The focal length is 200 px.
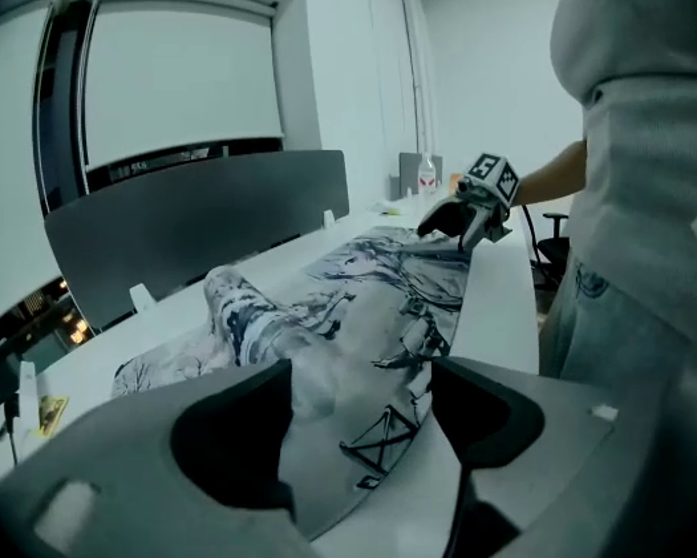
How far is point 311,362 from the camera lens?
15.6 centimetres

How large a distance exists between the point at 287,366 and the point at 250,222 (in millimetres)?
462

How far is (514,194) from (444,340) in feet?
0.989

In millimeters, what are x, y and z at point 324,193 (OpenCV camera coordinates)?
(-78, -274, 606)

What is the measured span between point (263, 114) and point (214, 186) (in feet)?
1.609

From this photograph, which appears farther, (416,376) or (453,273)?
(453,273)

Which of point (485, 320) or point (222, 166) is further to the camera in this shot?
point (222, 166)

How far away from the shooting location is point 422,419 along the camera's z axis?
0.456 feet

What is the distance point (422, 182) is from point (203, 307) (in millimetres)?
732

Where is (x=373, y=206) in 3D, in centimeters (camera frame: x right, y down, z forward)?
(10.4, -30.1, 79.3)

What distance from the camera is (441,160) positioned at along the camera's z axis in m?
1.355

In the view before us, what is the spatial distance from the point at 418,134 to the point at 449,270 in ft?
4.816

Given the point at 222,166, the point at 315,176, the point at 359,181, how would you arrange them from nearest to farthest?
the point at 222,166, the point at 315,176, the point at 359,181

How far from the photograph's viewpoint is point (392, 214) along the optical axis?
723mm

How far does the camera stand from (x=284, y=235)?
0.544 metres

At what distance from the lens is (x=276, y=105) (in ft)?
2.039

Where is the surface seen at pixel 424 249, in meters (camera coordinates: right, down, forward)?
(0.169, -0.066, 0.425)

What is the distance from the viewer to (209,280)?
24.7cm

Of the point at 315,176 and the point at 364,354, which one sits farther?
the point at 315,176

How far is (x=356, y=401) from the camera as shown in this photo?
15.6cm

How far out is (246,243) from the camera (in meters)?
0.465

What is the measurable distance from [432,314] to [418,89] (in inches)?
67.55

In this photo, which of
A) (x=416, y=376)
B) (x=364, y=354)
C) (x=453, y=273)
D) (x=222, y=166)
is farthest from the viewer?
(x=222, y=166)
